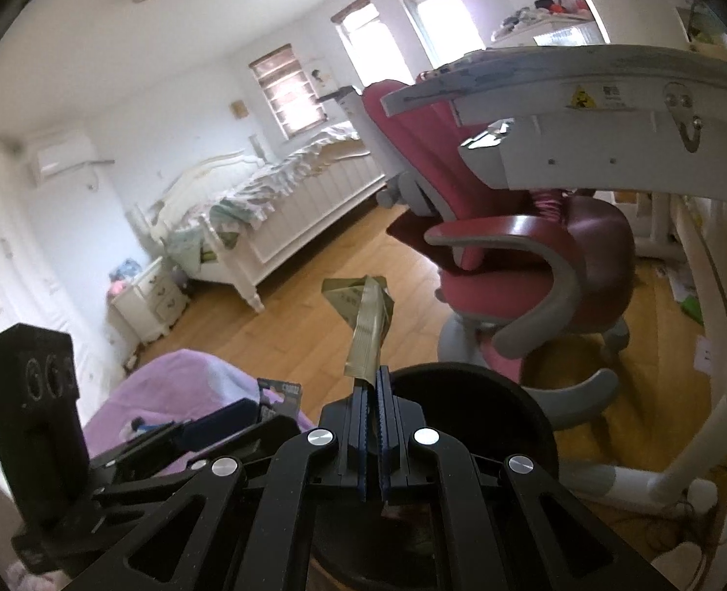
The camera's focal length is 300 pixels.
[INFO] pixel (573, 218) z distance from camera: 0.52 m
[INFO] pixel (405, 97) distance from lens: 0.17 m
[INFO] farther from camera (pixel (217, 217) vs pixel (307, 170)): Pixel (307, 170)
[INFO] pixel (212, 202) camera distance: 3.01 m
[INFO] farther item, pixel (443, 113) vs pixel (216, 90): Pixel (216, 90)
